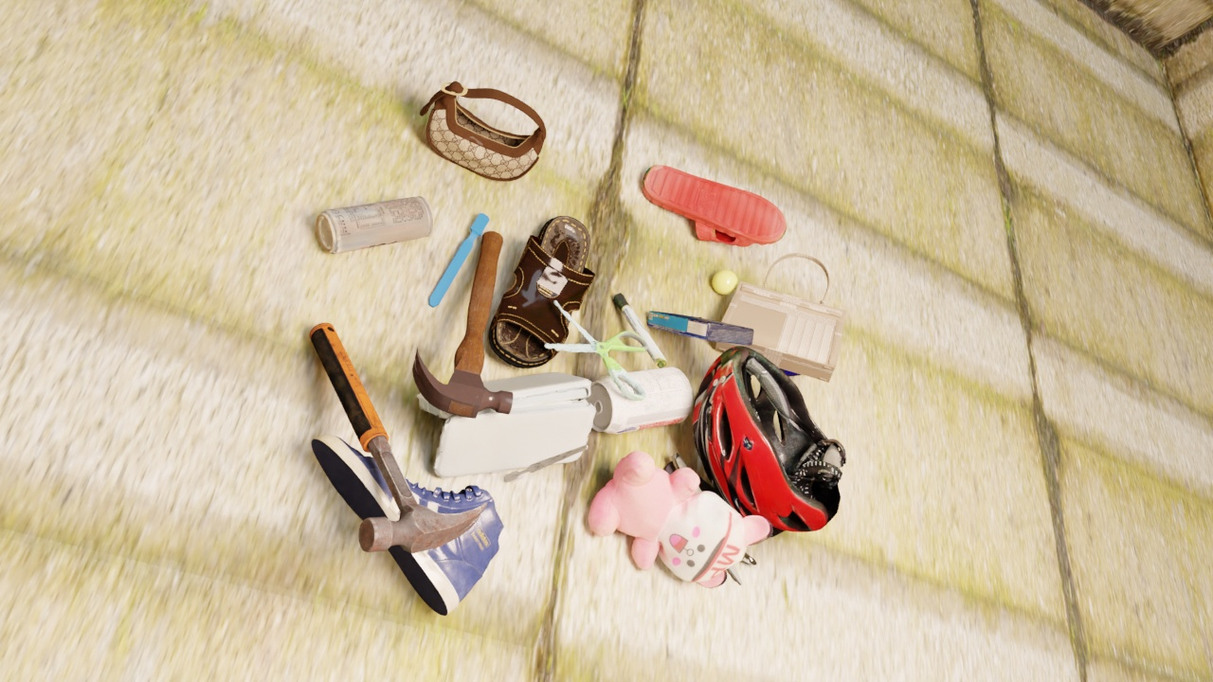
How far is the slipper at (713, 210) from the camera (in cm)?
141.0
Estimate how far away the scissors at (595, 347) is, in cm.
111.2
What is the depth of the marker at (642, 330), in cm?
121.5
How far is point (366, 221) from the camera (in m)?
1.048
